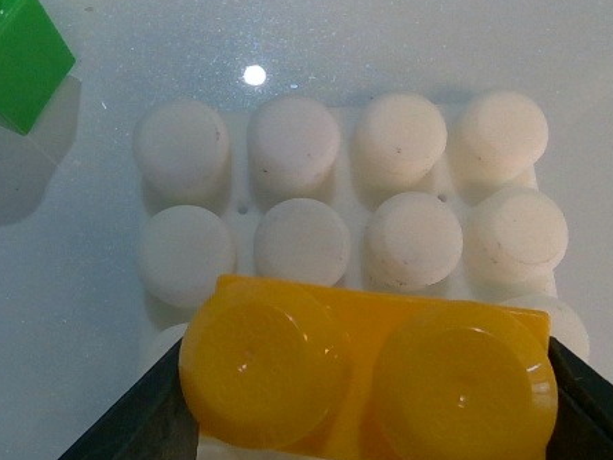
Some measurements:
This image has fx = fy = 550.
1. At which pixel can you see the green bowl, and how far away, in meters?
not in frame
